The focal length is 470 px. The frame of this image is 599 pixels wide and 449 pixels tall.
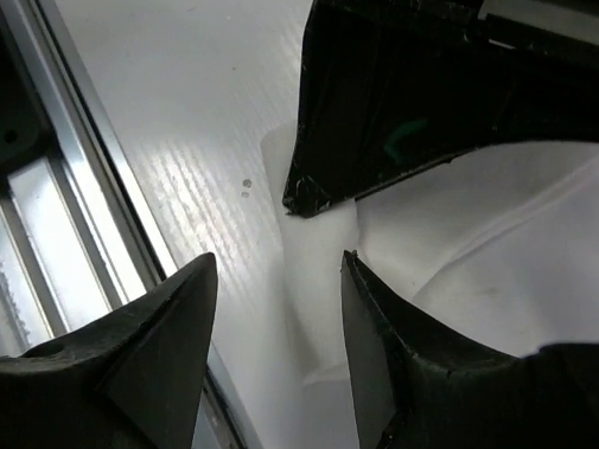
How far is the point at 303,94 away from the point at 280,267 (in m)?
0.081

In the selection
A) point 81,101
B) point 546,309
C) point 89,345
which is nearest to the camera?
point 89,345

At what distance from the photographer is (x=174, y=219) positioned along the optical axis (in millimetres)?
212

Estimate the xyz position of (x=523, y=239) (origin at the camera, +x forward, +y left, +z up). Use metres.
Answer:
(0.199, -0.095, -0.006)

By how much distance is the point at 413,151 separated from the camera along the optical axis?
0.142m

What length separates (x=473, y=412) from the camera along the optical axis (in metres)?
0.047

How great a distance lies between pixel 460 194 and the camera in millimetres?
202

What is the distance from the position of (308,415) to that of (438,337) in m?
0.131

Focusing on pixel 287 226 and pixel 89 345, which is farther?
pixel 287 226

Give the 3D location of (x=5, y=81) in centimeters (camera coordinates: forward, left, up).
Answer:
(21.3, 13.8, 6.7)

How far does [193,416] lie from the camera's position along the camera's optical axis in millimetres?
119

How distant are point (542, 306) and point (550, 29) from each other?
0.134 meters

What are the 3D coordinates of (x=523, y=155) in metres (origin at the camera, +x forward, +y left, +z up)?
(0.201, -0.097, 0.030)

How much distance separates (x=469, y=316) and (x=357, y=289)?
0.344ft

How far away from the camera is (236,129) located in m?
0.213

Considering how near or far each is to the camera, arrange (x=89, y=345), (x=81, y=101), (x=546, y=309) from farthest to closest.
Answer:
(x=81, y=101), (x=546, y=309), (x=89, y=345)

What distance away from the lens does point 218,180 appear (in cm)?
21.2

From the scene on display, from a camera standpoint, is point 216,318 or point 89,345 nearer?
point 89,345

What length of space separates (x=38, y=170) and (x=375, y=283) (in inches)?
7.06

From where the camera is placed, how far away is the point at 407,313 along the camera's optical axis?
9.7 cm

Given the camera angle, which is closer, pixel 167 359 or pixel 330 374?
pixel 167 359

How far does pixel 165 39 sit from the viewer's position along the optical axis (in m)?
0.221

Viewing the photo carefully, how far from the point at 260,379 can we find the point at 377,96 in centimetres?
12.8
